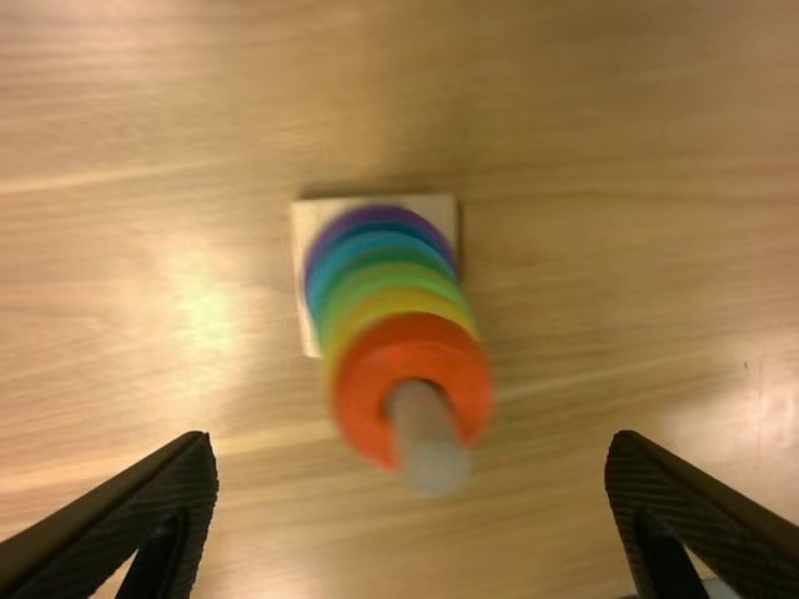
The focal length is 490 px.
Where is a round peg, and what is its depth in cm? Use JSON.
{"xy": [431, 456], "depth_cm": 10.0}
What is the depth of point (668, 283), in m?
0.300
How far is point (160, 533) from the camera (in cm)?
7.6
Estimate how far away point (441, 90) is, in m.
0.254
